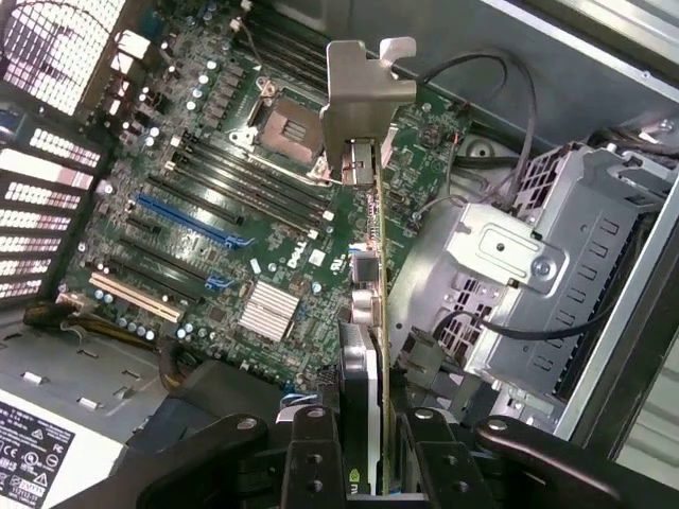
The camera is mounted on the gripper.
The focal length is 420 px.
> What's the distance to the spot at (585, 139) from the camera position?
35.0 cm.
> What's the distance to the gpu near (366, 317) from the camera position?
15.2 cm.
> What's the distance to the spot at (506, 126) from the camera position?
38.9 cm.
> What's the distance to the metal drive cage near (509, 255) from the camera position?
31.0 cm.
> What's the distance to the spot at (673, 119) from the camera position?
27.9 cm.
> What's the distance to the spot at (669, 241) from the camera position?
24.7 cm.
